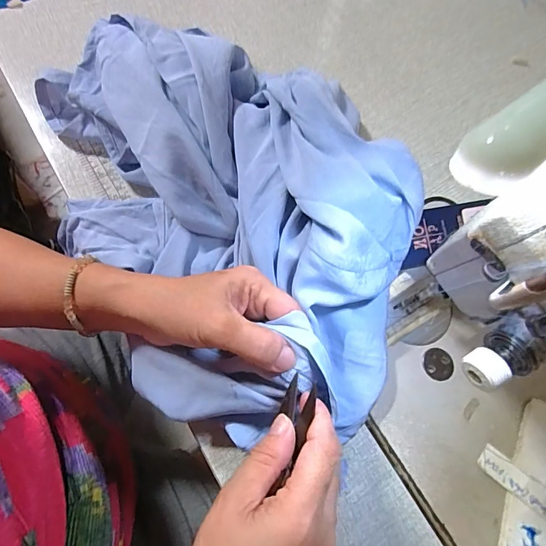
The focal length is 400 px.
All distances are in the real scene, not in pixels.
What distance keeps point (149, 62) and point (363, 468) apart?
340 mm

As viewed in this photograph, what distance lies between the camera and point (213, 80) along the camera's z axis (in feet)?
0.980

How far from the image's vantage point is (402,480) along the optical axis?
1.015ft

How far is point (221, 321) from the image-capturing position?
9.36 inches

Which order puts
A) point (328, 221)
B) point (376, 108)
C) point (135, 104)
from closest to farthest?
point (328, 221) < point (135, 104) < point (376, 108)

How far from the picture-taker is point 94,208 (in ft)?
1.032

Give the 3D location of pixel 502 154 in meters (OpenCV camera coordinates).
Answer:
(0.067, -0.035, 0.125)

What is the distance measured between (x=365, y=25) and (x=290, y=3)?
0.269ft

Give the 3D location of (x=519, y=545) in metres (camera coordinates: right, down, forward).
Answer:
(0.169, 0.189, 0.308)

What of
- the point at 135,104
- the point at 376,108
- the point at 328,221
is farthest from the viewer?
the point at 376,108

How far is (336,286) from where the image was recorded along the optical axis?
28.0 cm

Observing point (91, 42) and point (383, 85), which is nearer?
point (91, 42)

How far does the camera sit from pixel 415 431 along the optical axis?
1.039 ft

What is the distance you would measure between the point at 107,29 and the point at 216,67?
0.327ft

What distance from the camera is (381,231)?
0.291m

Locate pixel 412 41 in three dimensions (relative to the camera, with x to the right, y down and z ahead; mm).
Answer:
(148, -250, 439)

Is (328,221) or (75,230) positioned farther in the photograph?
(75,230)

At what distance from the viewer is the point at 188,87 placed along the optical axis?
293 millimetres

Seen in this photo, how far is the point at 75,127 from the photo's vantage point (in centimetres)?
32.2

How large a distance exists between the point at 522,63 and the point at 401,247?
0.292 metres

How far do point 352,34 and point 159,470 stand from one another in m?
0.521

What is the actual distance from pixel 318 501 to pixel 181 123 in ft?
0.820

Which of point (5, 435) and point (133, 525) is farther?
point (133, 525)
